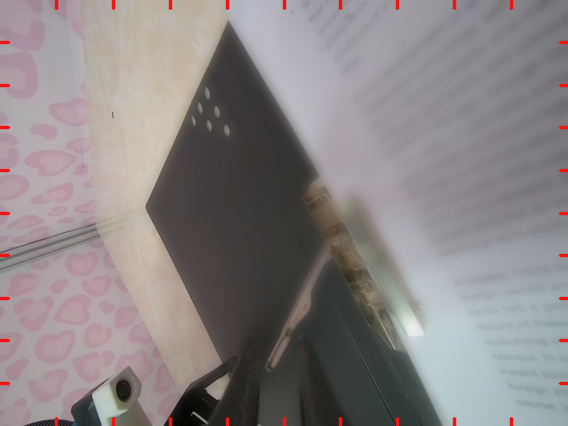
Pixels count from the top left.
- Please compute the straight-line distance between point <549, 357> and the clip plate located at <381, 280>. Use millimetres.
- 62 mm
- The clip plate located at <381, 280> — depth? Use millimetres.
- 126 mm
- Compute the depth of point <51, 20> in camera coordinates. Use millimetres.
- 297 mm
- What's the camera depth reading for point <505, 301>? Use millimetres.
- 95 mm
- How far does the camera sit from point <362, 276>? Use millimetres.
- 132 mm
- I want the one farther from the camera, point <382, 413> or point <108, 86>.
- point <108, 86>
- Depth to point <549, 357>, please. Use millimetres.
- 93 mm
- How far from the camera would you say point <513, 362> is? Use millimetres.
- 100 mm
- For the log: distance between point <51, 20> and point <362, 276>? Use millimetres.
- 463 mm
